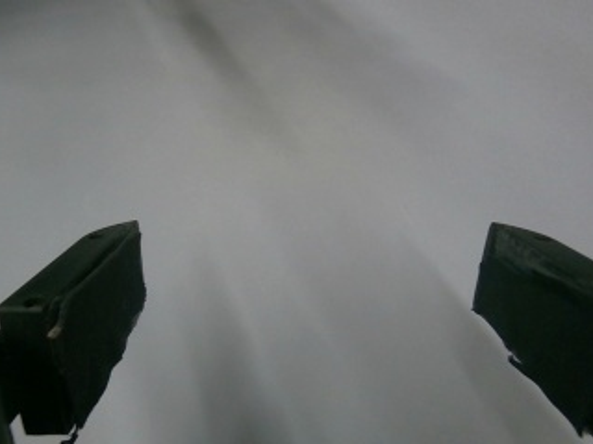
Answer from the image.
Prompt: The point at column 428, row 113 — depth?
Response: 23.7 cm

Prompt: Quick one: depth of the point at column 78, row 141?
Response: 21.2 cm

Prompt: Is it more than 20 cm from the camera to the point at column 510, row 413? (yes/no)
Response: No

Prompt: Which is the far one, the point at column 138, row 123 or the point at column 436, row 385?
Response: The point at column 138, row 123

Prompt: Depth estimate for the point at column 145, row 413, please.
Response: 13.3 cm

Prompt: does the point at column 25, row 235 exceed 37 cm in distance from the camera
(yes/no)
Response: No

Prompt: how far is the point at column 138, row 123 from the point at column 428, row 113 in real life
Response: 16.7 cm

